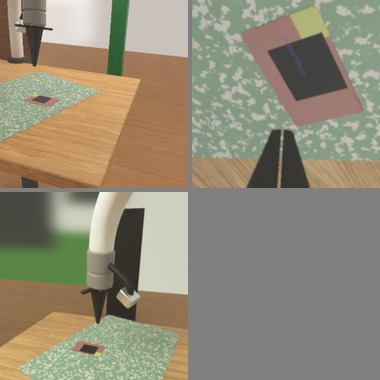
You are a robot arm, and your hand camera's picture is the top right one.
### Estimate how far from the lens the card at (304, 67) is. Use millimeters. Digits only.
212

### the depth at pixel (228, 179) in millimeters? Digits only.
312

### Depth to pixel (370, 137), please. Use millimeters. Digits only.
242

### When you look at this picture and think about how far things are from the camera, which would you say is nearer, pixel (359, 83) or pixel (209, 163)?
pixel (359, 83)

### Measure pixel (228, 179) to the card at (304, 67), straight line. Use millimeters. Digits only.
156

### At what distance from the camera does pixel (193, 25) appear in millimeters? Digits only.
208

